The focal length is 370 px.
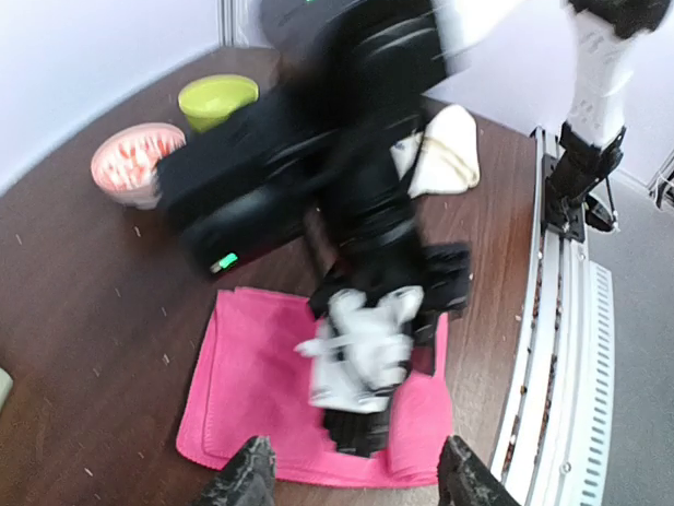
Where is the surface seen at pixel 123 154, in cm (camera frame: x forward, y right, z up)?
(38.8, -26.0, 12.1)

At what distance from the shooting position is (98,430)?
23.5 cm

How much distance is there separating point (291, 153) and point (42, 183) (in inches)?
18.61

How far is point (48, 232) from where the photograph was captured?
351mm

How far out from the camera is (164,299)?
31.9 cm

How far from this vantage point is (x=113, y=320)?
0.297m

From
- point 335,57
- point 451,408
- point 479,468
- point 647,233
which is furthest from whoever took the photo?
point 647,233

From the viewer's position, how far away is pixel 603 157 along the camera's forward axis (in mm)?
373

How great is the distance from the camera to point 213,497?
61 millimetres

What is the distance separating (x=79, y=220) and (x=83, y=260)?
0.067 metres

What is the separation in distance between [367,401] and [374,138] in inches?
4.80

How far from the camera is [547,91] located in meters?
0.578

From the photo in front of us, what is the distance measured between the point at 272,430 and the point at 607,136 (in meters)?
0.464

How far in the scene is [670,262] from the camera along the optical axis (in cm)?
43.3

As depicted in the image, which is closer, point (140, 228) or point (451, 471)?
point (451, 471)

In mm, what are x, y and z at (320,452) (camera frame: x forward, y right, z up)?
(250, -13, -151)

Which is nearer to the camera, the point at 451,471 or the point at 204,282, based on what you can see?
the point at 451,471

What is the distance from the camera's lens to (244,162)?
0.150 m

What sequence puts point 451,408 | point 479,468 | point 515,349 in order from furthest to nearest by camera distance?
point 515,349, point 451,408, point 479,468

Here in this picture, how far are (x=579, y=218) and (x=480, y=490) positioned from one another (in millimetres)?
514

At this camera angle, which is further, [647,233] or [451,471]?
[647,233]

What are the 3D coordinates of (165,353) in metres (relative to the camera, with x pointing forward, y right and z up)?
(0.287, -0.149, -0.086)

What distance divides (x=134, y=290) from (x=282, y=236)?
22.6 cm
